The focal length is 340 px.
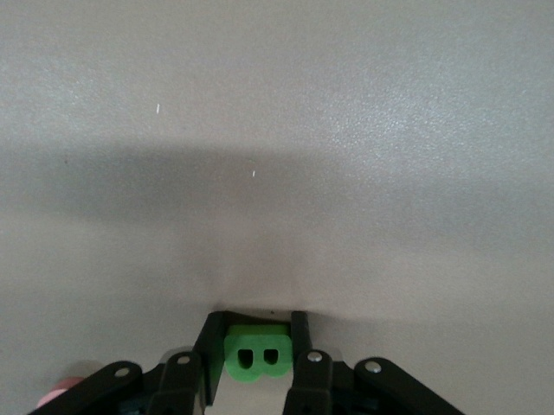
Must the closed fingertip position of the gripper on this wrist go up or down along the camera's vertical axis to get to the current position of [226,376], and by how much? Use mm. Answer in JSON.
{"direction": "down", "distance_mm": 21}

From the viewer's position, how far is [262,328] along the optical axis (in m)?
0.150

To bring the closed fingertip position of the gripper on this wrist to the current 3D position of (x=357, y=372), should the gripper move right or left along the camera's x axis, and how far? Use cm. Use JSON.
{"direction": "right", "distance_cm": 3.6}

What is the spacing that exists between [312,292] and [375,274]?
0.029m

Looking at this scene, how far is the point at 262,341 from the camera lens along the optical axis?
0.144 m

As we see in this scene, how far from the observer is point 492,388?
0.160 meters

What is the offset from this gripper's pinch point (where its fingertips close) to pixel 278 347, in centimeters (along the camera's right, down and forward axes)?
(1.1, 0.0, -2.0)

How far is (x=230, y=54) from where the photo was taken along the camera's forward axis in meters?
0.138

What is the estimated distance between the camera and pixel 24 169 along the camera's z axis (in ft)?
0.482

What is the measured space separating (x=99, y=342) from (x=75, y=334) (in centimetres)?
1.2

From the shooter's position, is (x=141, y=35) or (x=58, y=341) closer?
(x=141, y=35)

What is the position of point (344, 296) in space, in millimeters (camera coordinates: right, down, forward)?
(30, 40, 154)

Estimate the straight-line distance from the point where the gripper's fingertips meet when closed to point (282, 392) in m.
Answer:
0.033

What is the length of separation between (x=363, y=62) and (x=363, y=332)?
0.120 meters

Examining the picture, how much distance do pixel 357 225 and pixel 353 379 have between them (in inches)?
2.48

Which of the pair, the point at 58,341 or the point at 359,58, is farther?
the point at 58,341

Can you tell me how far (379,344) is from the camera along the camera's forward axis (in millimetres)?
157

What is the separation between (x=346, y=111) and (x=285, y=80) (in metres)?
0.029

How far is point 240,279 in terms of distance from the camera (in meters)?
0.153

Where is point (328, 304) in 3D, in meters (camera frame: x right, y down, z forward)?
(0.023, 0.044, 0.154)

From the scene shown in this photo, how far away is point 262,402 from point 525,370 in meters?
0.127

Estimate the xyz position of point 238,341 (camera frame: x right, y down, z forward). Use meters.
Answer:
(-0.018, 0.058, 0.145)

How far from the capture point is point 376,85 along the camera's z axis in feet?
0.456

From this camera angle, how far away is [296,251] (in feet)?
0.494
